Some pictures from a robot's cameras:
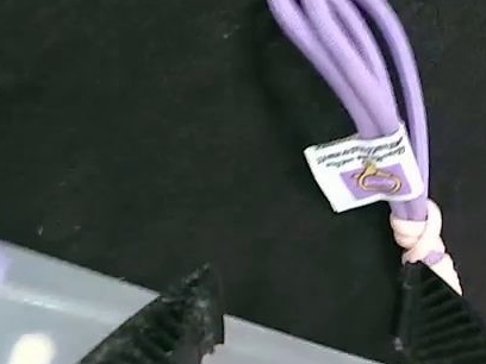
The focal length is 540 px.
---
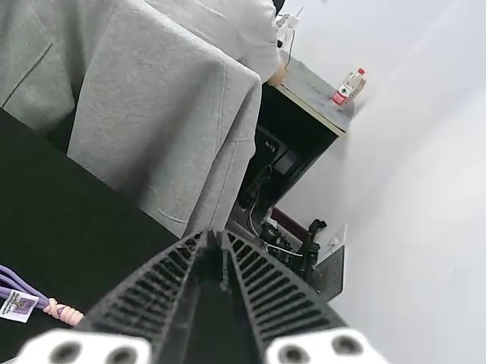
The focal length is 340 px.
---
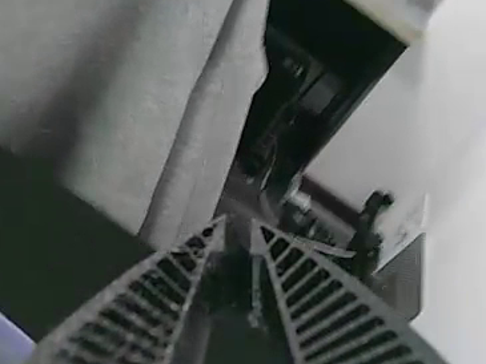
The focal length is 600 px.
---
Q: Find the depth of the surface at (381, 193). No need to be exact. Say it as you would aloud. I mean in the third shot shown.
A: one hundred ninety-two centimetres
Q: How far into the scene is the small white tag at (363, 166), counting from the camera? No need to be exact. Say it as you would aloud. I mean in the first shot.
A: seventeen centimetres
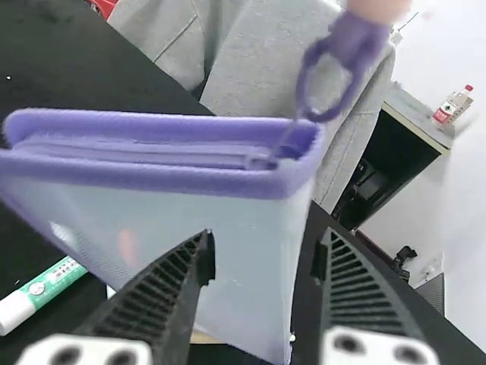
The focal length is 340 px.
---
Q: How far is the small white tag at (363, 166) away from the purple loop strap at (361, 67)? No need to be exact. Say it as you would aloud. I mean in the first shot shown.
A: three centimetres
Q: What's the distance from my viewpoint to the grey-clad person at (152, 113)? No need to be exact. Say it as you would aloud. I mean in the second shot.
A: sixty-five centimetres
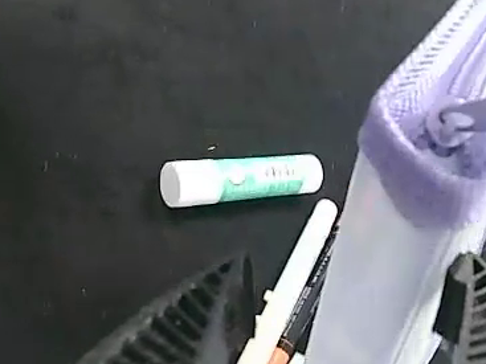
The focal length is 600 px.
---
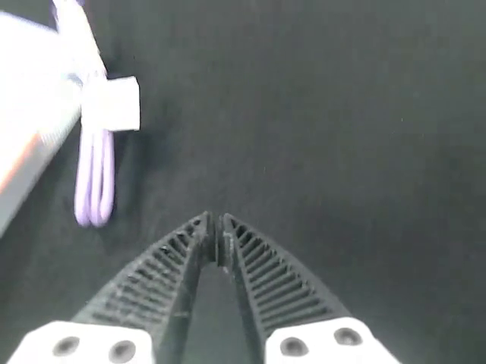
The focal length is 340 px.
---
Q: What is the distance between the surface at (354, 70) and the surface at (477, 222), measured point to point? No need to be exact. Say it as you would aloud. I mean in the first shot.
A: nine centimetres
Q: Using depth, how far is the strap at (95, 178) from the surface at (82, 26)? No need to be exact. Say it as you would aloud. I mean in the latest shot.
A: ten centimetres
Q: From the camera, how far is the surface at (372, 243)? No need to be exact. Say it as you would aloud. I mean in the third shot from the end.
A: one hundred eighty-nine centimetres
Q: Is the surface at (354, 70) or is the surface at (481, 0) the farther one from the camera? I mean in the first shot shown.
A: the surface at (481, 0)
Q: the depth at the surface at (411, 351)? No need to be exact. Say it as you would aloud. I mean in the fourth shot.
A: eight centimetres
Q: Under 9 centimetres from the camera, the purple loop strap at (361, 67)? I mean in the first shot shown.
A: nope
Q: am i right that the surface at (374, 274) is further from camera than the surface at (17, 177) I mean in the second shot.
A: yep
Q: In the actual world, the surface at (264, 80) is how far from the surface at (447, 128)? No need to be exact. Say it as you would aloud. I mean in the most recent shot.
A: twelve centimetres
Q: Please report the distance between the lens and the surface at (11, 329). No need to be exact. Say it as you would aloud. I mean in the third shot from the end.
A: twenty-one centimetres
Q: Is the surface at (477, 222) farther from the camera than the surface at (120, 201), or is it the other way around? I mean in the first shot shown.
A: the surface at (477, 222)
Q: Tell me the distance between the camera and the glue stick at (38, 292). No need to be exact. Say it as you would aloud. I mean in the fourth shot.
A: twenty-three centimetres
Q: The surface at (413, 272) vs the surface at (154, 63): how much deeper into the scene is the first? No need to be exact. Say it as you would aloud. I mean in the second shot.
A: thirty-eight centimetres
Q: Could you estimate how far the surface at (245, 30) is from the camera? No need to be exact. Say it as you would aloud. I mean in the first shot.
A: seventeen centimetres
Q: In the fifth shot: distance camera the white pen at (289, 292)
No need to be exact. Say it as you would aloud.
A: twenty-seven centimetres
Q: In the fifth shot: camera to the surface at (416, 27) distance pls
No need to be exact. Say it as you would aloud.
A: forty centimetres
